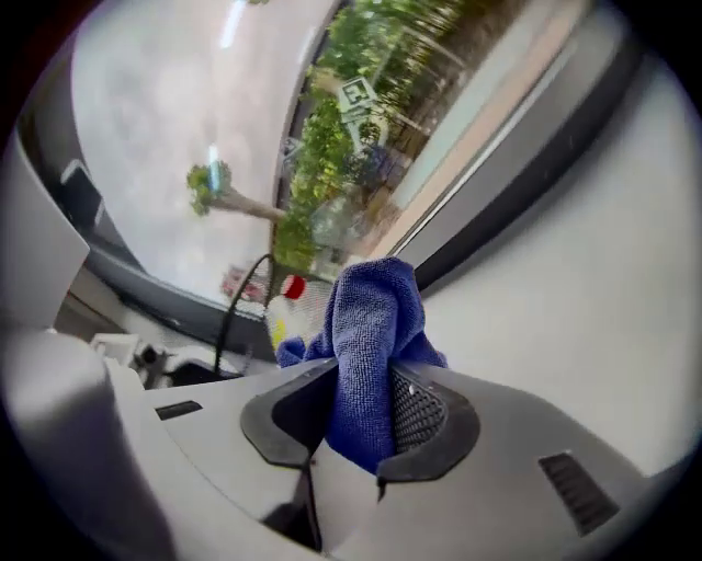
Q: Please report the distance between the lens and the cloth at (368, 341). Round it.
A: Roughly 9 centimetres.
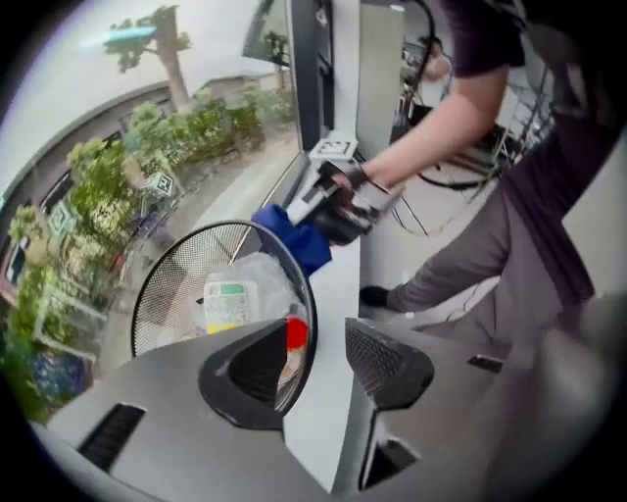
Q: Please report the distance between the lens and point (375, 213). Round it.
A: Roughly 20 centimetres.
